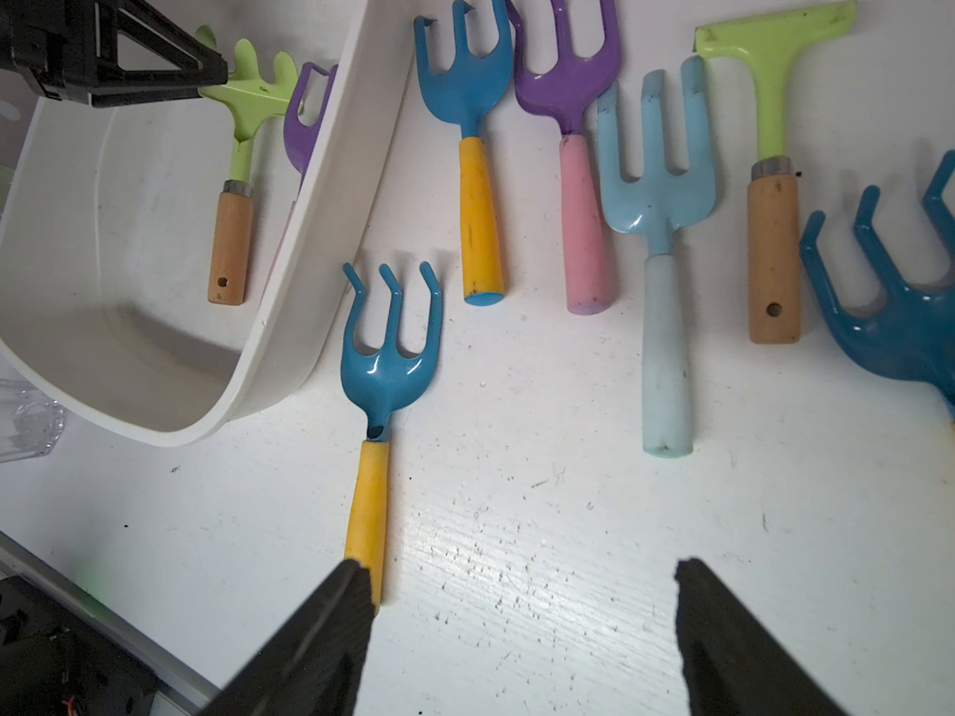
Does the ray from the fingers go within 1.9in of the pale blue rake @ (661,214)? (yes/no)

No

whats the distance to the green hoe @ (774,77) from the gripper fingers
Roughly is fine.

26cm

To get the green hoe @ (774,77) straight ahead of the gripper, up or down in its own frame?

Up

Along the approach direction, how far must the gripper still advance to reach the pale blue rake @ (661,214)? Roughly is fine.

19cm

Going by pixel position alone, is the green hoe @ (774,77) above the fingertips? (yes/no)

Yes

